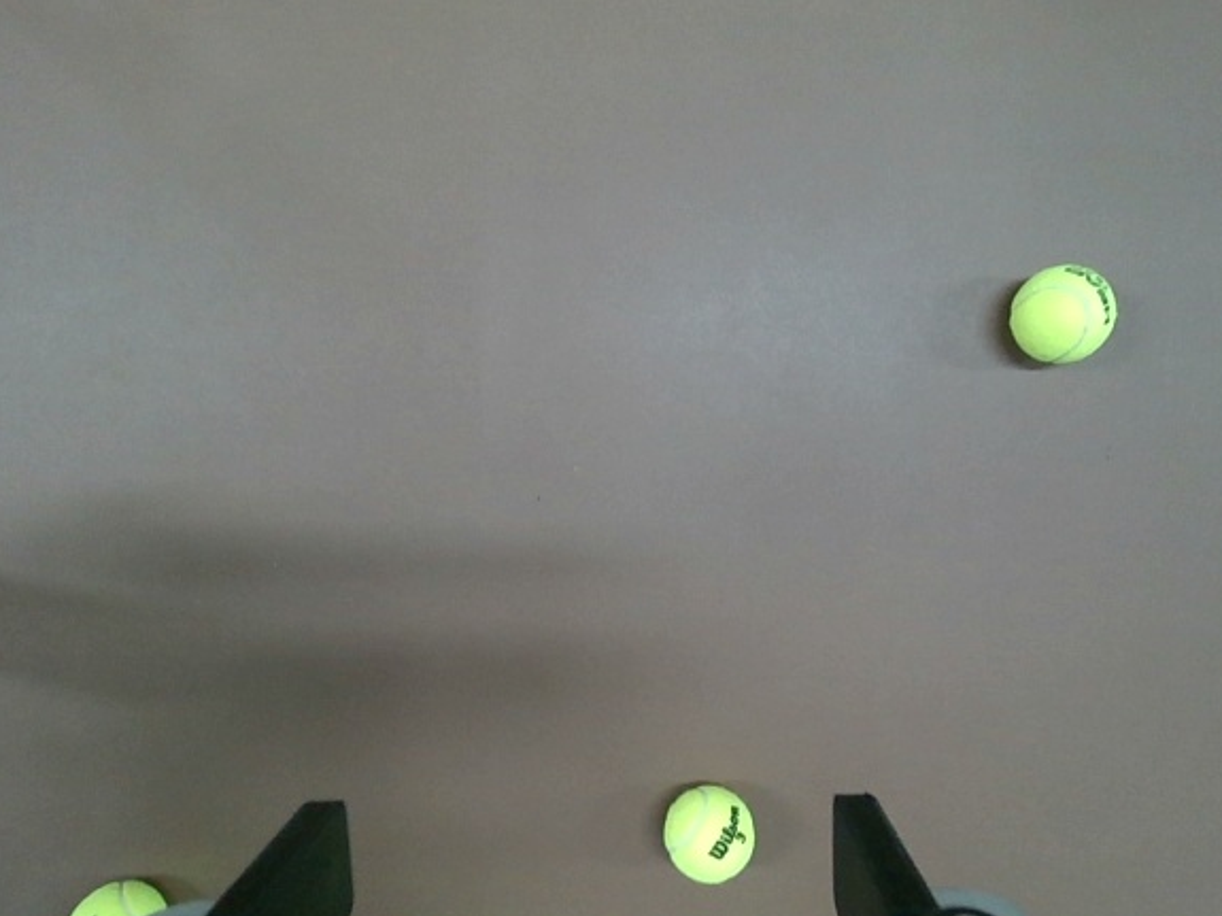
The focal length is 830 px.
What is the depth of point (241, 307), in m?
0.602
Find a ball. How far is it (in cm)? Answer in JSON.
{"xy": [1063, 313], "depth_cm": 55.1}
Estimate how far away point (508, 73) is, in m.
0.582
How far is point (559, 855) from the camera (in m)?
0.661
